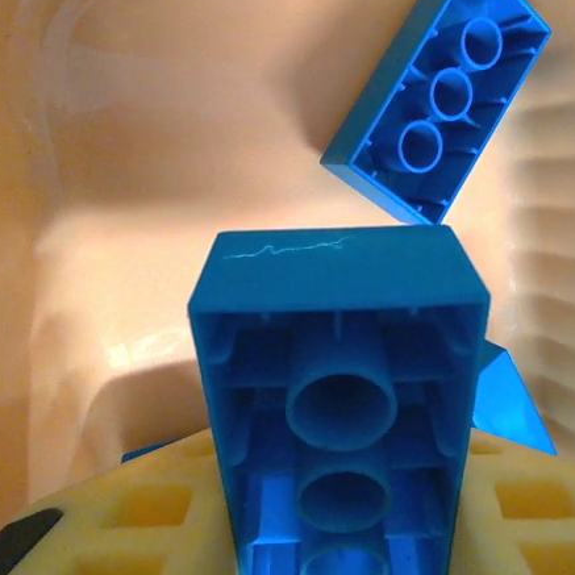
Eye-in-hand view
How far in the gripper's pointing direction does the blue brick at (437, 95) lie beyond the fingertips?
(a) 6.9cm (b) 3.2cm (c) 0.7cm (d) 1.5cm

a

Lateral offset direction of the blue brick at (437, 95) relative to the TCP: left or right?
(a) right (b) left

a

